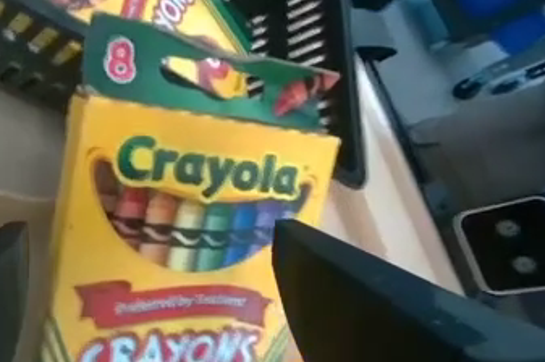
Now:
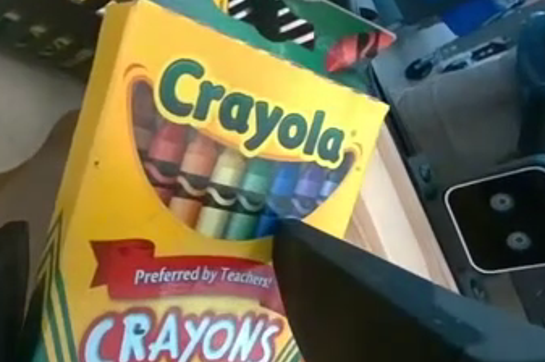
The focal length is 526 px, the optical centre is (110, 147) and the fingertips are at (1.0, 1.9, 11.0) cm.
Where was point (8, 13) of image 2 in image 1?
[56, 84]
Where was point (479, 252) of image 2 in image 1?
[488, 274]
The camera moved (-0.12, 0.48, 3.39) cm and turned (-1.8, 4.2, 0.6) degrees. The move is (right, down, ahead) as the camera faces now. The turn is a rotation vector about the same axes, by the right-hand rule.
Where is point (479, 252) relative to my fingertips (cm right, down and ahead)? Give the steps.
In image 1: (488, 274)
Lens distortion: small
Corrected for the turn = (488, 274) rotated by (1.8, -4.2, -0.6) degrees = (431, 248)
Disparity in x = 431 − 479 = -48 px
Pixels from centre = 431 − 110 = 321 px
Depth = (focal length × move right − pixels from centre × move ahead) ÷ disparity = (526 × (-0.12) − 321 × 3.39) ÷ (-48) = (-63.12 − 1088.19) ÷ (-48) = -1151.31 ÷ (-48) = 24.0 cm
Right of the camera ≈ 17.1 cm
Down from the camera ≈ 4.9 cm
From the fingertips = (right, down, depth) − fingertips = (17.1, 4.9, 24.0) − (1.0, 1.9, 11.0) = (16.1, 3.0, 13.0) cm
Between the fingers? no
